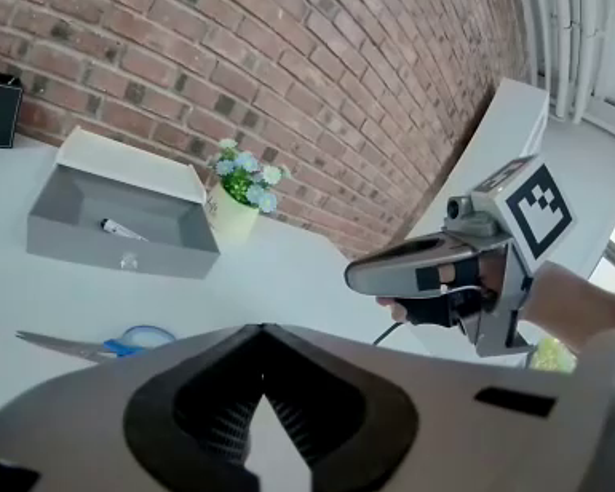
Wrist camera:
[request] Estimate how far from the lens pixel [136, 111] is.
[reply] Approximately 364mm.
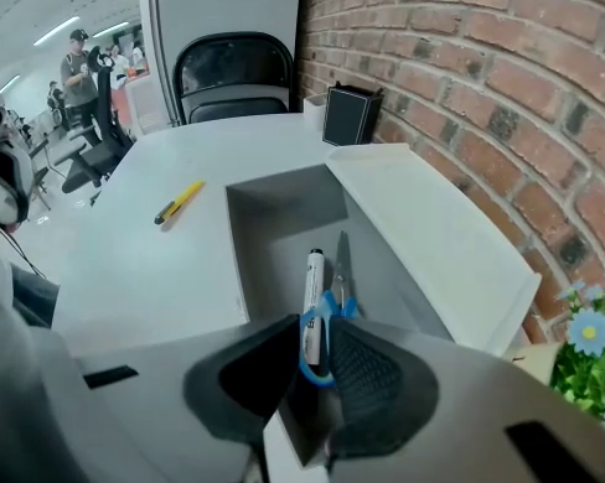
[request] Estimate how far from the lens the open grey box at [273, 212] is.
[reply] Approximately 225mm.
